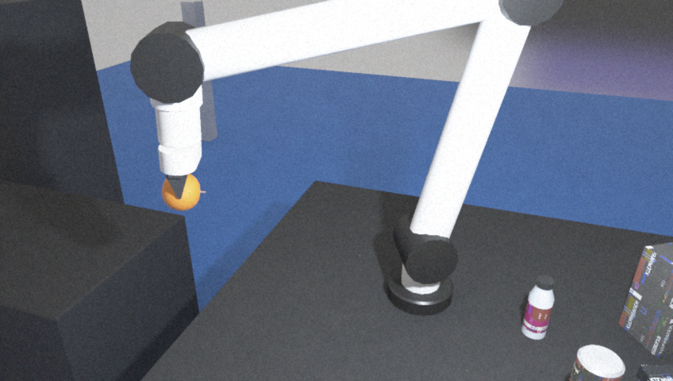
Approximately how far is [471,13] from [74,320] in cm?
102.0

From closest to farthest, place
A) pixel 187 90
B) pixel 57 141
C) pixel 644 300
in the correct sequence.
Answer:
pixel 187 90 < pixel 644 300 < pixel 57 141

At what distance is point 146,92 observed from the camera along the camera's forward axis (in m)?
0.755

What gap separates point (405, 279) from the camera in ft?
3.408

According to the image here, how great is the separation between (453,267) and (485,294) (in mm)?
154

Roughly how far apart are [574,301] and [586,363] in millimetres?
343

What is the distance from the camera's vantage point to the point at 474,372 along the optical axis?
0.891m

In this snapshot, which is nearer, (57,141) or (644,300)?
(644,300)

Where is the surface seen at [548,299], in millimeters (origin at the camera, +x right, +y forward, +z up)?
(393, 925, -202)

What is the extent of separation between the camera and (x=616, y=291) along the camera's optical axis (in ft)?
3.598

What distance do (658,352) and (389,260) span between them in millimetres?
558

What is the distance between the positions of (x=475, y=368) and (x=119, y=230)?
0.985 metres

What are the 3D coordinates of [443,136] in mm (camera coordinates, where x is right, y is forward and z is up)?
(196, 917, 100)

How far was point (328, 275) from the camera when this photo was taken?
114.1cm

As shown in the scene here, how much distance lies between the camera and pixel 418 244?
95.3 cm

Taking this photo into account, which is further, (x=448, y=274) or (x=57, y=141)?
(x=57, y=141)

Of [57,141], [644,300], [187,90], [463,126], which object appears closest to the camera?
[187,90]

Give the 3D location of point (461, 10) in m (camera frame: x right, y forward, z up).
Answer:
(0.195, 0.780, 0.281)

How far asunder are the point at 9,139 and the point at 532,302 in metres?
1.794

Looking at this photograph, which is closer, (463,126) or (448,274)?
(463,126)

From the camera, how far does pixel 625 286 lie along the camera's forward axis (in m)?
1.114

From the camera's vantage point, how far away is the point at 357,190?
5.008 feet

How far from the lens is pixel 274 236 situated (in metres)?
1.287
